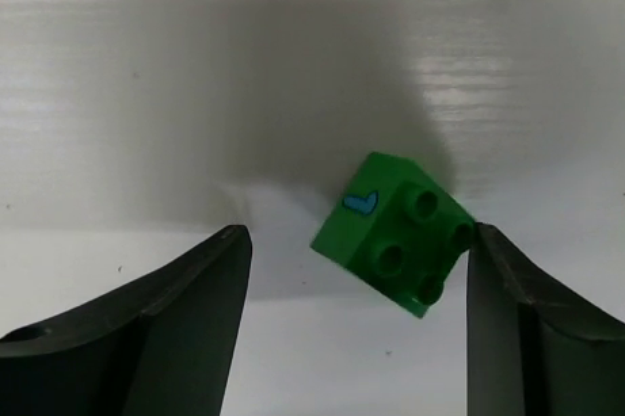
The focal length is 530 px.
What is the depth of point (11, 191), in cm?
13.5
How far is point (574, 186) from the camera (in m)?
0.168
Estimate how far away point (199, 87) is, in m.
0.128
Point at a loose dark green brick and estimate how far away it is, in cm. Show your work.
Location: (396, 233)
Edges: (345, 193), (455, 265)
Size in the image = √((455 − 345)² + (265 − 193)²) = 131 px
Real size ≈ 3.6 cm
Depth = focal length × real size ÷ size in the image = 530 × 3.6 ÷ 131 = 14.6 cm
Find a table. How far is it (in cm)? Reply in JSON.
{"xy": [128, 54], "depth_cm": 12.1}
